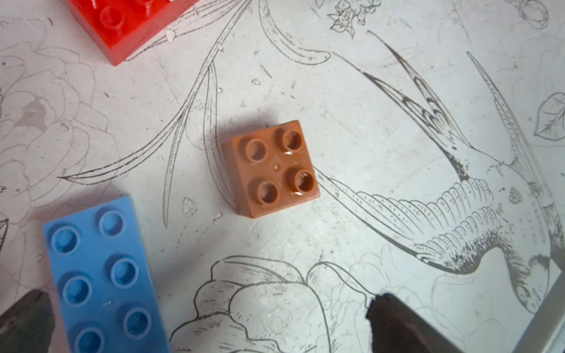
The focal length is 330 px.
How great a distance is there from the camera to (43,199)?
0.403 ft

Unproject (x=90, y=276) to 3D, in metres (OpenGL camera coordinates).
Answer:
(-0.069, -0.034, -0.112)

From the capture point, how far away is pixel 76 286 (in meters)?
0.110

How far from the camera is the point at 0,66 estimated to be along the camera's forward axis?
11.7cm

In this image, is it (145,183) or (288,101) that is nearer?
(145,183)

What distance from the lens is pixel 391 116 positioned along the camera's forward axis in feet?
0.620

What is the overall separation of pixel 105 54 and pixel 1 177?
6.5cm

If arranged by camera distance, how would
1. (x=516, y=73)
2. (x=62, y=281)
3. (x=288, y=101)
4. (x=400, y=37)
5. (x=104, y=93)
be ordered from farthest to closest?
(x=516, y=73), (x=400, y=37), (x=288, y=101), (x=104, y=93), (x=62, y=281)

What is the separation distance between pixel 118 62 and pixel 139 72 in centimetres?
1.0

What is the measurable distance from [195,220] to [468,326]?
0.145 m

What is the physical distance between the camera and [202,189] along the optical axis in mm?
149

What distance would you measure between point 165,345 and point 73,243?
4.7 cm

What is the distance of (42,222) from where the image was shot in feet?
0.403

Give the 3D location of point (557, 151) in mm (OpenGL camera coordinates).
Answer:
(155, 17, -229)

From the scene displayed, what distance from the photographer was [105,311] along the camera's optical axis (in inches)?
4.51

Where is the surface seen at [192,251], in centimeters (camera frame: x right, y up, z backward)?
(-4.1, -3.1, -14.6)

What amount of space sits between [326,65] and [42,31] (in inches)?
5.53

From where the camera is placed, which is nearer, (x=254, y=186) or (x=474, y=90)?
(x=254, y=186)

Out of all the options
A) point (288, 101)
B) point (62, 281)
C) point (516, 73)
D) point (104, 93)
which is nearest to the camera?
point (62, 281)

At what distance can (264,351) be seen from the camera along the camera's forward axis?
0.514 feet

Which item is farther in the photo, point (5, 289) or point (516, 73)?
point (516, 73)

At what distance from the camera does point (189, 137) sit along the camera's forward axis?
14.7 cm

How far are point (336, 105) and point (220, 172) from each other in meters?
0.070
